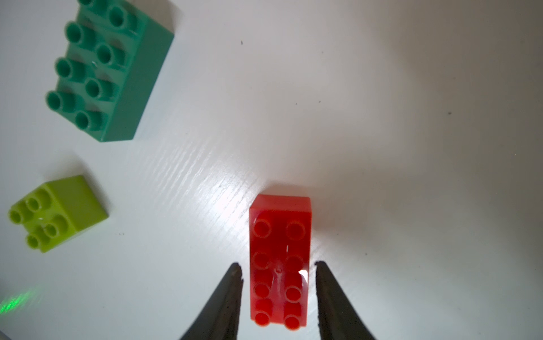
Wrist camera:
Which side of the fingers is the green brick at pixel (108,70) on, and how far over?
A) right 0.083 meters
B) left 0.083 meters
B) left 0.083 meters
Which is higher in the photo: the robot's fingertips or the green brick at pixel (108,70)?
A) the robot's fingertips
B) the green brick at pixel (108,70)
B) the green brick at pixel (108,70)
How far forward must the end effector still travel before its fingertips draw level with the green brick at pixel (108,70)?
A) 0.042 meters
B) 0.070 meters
A) 0.042 meters
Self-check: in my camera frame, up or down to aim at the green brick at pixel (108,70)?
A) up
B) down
A) up
